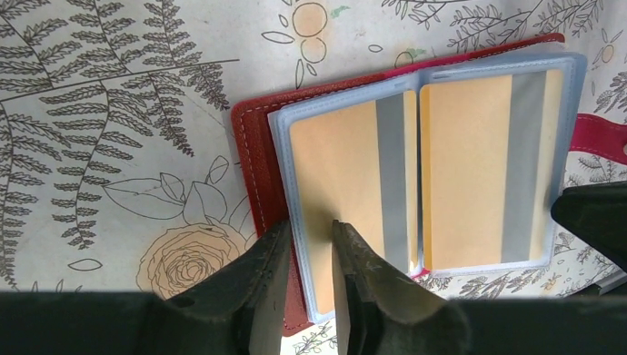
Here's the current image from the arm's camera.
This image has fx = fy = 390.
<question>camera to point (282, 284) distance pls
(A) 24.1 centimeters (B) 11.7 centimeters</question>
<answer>(B) 11.7 centimeters</answer>
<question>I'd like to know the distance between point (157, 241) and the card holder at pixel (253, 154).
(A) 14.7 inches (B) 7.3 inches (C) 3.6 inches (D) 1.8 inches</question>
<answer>(D) 1.8 inches</answer>
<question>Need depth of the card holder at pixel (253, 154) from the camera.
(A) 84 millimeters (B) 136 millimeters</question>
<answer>(B) 136 millimeters</answer>
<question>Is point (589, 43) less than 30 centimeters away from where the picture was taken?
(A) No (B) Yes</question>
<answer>(B) Yes</answer>
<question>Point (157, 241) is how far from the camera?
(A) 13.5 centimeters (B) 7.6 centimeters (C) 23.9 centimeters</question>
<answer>(A) 13.5 centimeters</answer>
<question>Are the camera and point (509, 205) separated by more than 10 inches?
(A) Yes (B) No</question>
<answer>(B) No</answer>
